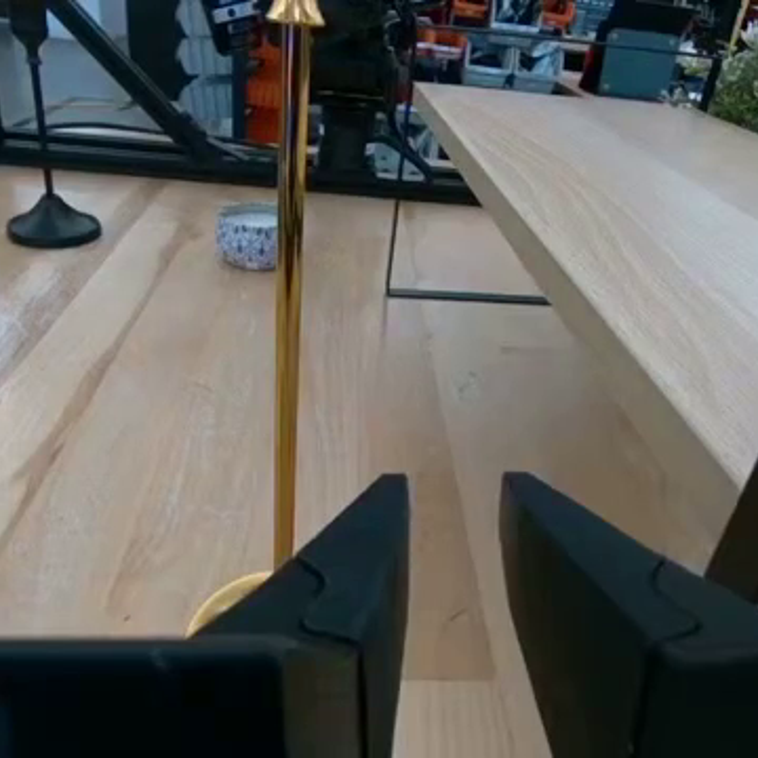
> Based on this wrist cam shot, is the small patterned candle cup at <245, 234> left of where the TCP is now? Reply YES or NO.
YES
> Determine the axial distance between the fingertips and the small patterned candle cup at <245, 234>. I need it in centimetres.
Looks like 40.7 centimetres.
